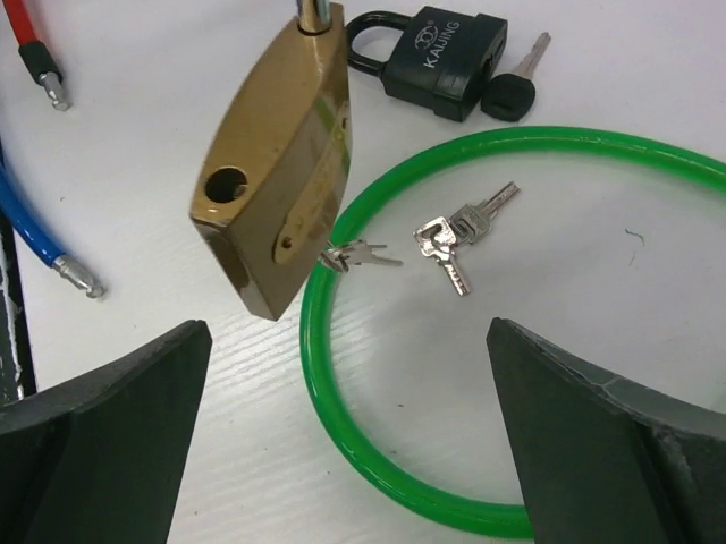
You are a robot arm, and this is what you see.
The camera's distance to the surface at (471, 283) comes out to 237 millimeters.
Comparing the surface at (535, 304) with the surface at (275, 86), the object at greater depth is the surface at (535, 304).
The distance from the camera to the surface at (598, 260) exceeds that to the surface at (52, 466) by 161 millimeters.
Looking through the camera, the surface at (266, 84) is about 105 millimeters away.
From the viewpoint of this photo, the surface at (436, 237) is 245 millimeters away.
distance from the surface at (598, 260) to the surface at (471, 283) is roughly 60 millimeters
